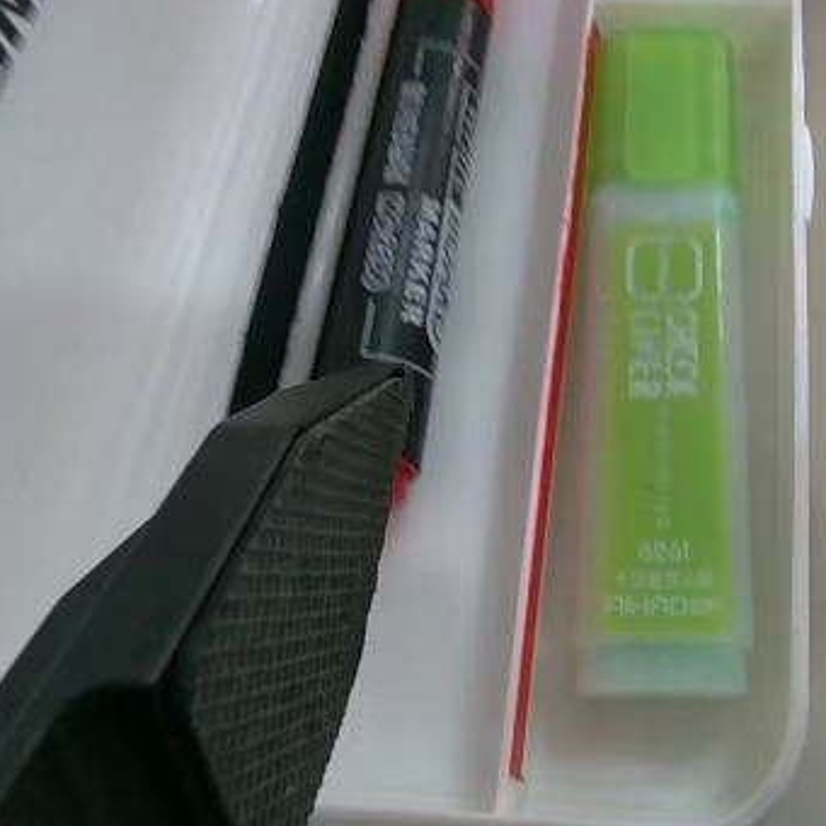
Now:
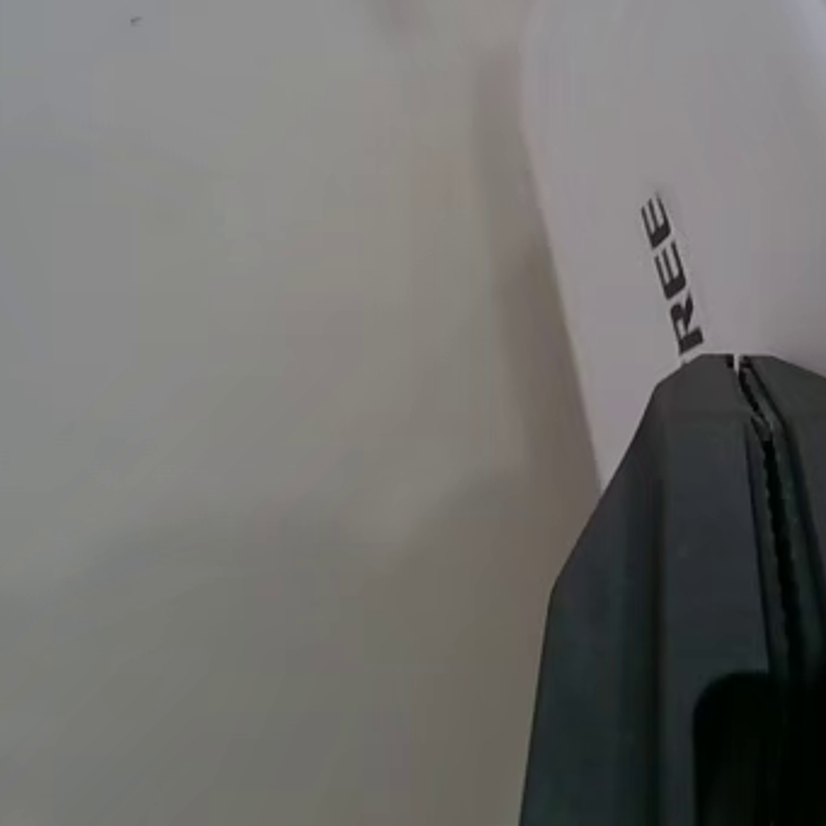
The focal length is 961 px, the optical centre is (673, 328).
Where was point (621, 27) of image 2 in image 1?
out of view
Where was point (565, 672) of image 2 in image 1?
on the gripper
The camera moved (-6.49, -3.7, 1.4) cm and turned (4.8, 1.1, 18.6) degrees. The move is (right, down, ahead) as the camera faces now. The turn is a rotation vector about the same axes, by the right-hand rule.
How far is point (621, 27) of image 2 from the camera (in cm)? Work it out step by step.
Same point in image 1: out of view, so can't triangulate
Depth ≈ 13.9 cm
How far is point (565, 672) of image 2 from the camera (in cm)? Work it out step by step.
Same point in image 1: it moves with the camera, so can't triangulate
Depth ≈ 5.9 cm
